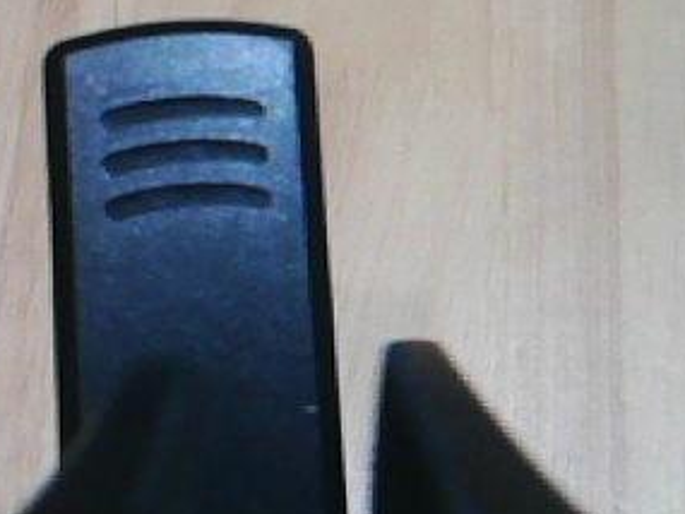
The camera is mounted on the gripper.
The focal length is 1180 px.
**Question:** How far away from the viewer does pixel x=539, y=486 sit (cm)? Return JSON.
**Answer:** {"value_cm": 9.3}

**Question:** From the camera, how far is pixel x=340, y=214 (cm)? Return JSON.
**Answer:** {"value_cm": 22.6}

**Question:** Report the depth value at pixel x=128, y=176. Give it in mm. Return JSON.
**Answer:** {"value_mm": 130}

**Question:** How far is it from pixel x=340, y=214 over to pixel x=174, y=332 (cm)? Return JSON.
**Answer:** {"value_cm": 10.1}

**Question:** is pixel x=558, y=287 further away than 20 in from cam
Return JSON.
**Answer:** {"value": false}

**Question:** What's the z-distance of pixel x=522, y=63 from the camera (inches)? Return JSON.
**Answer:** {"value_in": 9.3}

